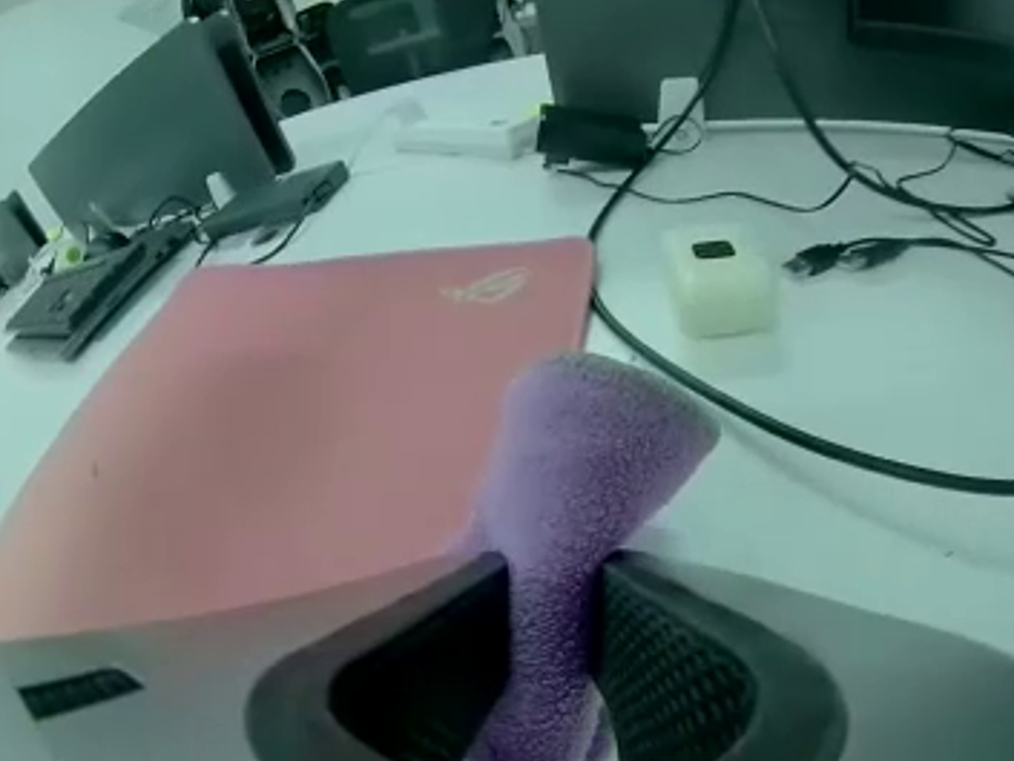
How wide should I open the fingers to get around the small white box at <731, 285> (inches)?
2.0
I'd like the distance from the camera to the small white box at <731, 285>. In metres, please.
0.189
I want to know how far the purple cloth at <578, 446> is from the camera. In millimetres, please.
100
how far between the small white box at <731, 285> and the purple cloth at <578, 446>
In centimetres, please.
12.6
